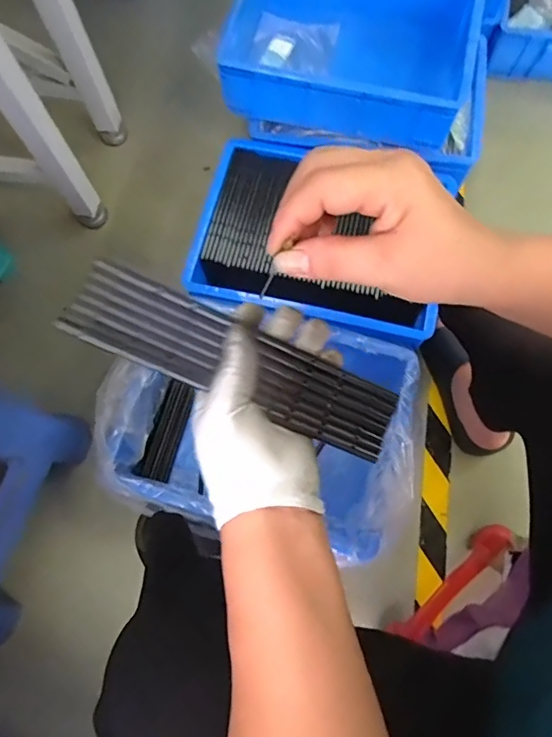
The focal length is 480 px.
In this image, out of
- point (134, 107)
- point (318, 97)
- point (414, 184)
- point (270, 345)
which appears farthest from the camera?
point (134, 107)

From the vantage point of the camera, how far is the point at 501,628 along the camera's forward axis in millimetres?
483

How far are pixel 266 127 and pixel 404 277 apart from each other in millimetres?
756

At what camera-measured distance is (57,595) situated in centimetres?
74.6

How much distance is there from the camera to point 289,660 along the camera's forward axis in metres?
0.244

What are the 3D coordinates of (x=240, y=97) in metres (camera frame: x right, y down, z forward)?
(-0.061, -0.468, 0.833)

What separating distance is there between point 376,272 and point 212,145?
0.894 m

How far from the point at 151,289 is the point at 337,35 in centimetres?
89.3

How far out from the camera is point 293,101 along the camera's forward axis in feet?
2.699

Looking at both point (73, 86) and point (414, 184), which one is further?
point (73, 86)

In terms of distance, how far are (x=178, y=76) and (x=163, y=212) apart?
0.900 feet

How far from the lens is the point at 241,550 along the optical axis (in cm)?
25.7

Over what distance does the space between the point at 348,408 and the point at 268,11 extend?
3.219 ft

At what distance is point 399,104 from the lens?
76.2 cm

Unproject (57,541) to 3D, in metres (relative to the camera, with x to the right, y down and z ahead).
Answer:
(-0.348, 0.276, 0.769)

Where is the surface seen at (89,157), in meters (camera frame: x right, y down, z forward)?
(-0.388, -0.438, 1.004)

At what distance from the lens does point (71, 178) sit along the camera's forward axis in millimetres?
812

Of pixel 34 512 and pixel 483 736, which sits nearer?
pixel 483 736

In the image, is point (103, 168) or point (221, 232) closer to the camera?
point (221, 232)

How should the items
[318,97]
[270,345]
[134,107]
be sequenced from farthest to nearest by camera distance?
[134,107] > [318,97] > [270,345]

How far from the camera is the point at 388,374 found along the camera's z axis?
73.6 centimetres

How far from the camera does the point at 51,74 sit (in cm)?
85.3

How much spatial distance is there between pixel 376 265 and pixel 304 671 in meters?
0.209
